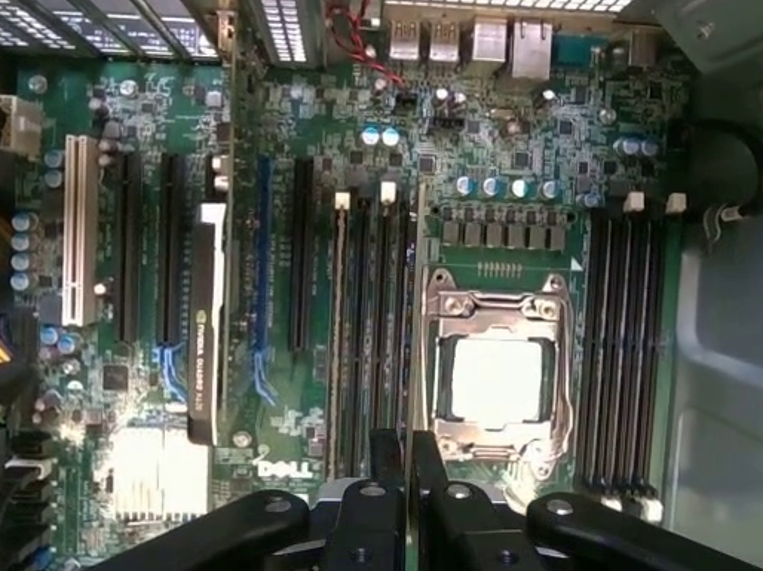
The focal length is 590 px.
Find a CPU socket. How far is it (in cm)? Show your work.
Position in the image: (496, 344)
Endpoints: (497, 292), (497, 459)
Size in pixels = 459 − 292 = 167 px
True size ≈ 8.2 cm
Depth = focal length × true size ÷ size in pixels = 590 × 8.2 ÷ 167 = 29.0 cm
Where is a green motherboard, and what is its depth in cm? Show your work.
Position in the image: (367, 189)
Endpoints: (34, 314), (587, 286)
Size in pixels = √((587 − 34)² + (314 − 286)²) = 554 px
True size ≈ 26.4 cm
Depth = focal length × true size ÷ size in pixels = 590 × 26.4 ÷ 554 = 28.1 cm
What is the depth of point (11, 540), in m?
0.26
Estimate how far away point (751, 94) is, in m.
0.24
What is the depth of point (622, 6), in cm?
23.5
